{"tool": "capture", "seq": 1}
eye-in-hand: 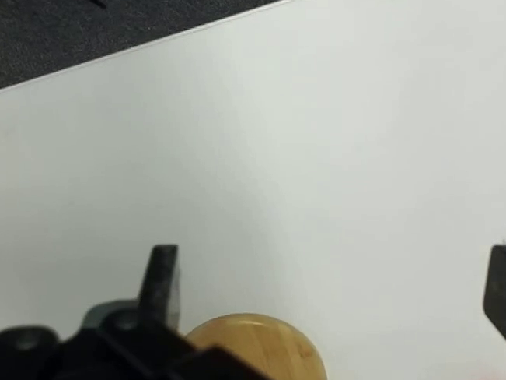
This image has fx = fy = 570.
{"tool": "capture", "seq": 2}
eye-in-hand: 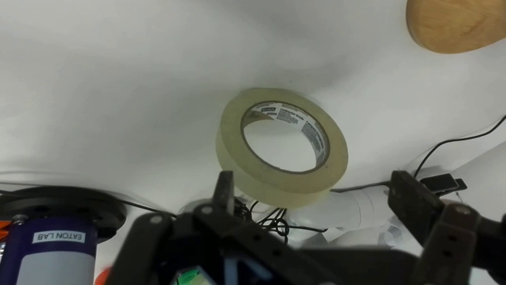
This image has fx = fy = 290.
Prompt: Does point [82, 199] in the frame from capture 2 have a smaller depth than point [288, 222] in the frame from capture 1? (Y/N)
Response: Y.

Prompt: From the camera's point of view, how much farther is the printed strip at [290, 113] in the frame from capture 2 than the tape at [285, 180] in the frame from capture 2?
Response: 74 mm.

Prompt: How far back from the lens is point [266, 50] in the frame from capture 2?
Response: 249 mm.

